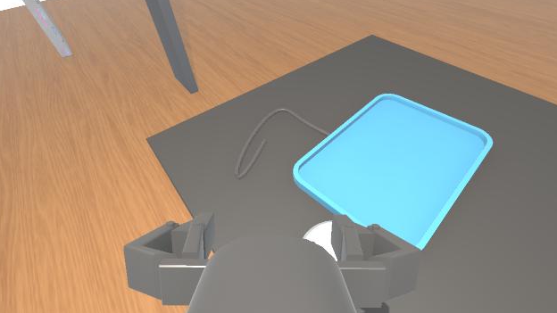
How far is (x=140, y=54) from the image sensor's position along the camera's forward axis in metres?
2.05

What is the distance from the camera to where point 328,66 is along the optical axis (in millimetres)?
591

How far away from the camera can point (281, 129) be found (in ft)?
1.50

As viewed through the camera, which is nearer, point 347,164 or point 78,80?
point 347,164

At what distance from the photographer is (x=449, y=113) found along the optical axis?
1.515 ft

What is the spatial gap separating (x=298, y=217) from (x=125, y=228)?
958 mm

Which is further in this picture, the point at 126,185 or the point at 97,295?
the point at 126,185

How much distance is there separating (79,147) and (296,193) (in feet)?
4.80

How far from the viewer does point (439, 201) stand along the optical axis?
344 mm

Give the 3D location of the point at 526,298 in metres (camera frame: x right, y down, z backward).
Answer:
(0.250, 0.143, -0.268)

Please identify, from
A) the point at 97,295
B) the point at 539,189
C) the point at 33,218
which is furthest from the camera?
the point at 33,218

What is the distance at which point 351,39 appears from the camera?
201.3cm

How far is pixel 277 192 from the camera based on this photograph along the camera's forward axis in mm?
371

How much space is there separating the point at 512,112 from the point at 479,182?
19.0 centimetres

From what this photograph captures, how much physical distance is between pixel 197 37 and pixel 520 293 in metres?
2.44

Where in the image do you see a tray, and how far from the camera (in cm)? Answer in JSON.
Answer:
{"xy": [394, 167], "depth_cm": 38.6}

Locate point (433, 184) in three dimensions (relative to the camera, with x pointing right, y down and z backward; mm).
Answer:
(212, 38, -362)

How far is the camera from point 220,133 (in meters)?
0.46
